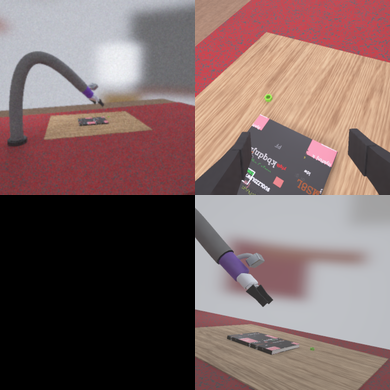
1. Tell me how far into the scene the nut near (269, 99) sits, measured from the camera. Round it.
12 in.
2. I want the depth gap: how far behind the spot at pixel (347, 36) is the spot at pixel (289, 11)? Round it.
4 in.
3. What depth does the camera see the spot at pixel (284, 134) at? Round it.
10 in.
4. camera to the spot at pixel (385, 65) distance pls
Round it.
13 in.
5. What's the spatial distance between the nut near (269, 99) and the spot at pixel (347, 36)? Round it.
11 in.
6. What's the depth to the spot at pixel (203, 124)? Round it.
11 in.
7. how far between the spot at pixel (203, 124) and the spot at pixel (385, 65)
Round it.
14 in.
